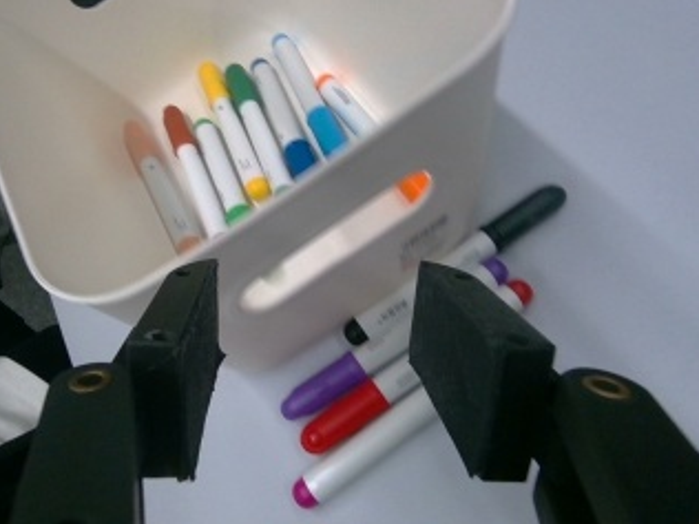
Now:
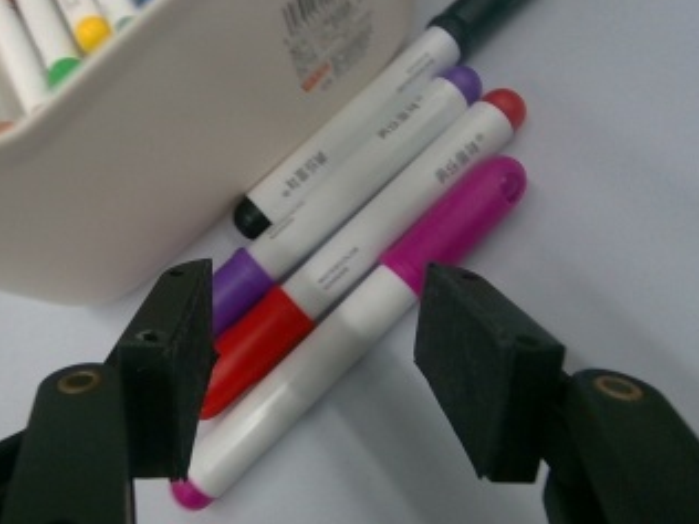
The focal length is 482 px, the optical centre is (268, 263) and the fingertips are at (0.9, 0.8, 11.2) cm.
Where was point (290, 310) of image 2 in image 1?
[376, 395]
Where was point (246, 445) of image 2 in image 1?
[340, 473]
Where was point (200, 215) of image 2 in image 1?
[326, 328]
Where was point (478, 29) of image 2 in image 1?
[509, 238]
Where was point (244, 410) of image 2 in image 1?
[341, 452]
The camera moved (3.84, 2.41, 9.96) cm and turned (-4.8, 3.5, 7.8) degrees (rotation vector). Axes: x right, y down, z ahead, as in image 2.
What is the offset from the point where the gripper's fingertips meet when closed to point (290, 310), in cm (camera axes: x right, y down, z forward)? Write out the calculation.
Same point in image 1: (376, 395)
Lens distortion: small
Corrected for the turn = (376, 395) rotated by (4.8, -3.5, -7.8) degrees = (358, 338)
Disparity in x = 358 - 290 = 68 px
Pixels from centre = 358 - 268 = 90 px
Depth = (focal length * move right - pixels from centre * move ahead) / disparity = (482 * 3.84 - 90 * 9.96) / 68 = (1850.88 - 896.4) / 68 = 954.48 / 68 = 14.0 cm
Right of the camera = (x - centre x) * depth / focal length = (290 - 268) * 14.0 / 482 = 0.6 cm
Down from the camera = (y - centre y) * depth / focal length = (310 - 263) * 14.0 / 482 = 1.4 cm
From the fingertips = (right, down, depth) - fingertips = (0.6, 1.4, 14.0) - (0.9, 0.8, 11.2) = (-0.3, 0.6, 2.8) cm
Between the fingers? no
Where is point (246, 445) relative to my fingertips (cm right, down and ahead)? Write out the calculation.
Same point in image 1: (340, 473)
Lens distortion: small
Corrected for the turn = (340, 473) rotated by (4.8, -3.5, -7.8) degrees = (332, 416)
Disparity in x = 332 - 246 = 86 px
Pixels from centre = 332 - 268 = 64 px
Depth = (focal length * move right - pixels from centre * move ahead) / disparity = (482 * 3.84 - 64 * 9.96) / 86 = (1850.88 - 637.44) / 86 = 1213.44 / 86 = 14.1 cm
Right of the camera = (x - centre x) * depth / focal length = (246 - 268) * 14.1 / 482 = -0.6 cm
Down from the camera = (y - centre y) * depth / focal length = (445 - 263) * 14.1 / 482 = 5.3 cm
From the fingertips = (right, down, depth) - fingertips = (-0.6, 5.3, 14.1) - (0.9, 0.8, 11.2) = (-1.5, 4.5, 2.9) cm
Between the fingers? no
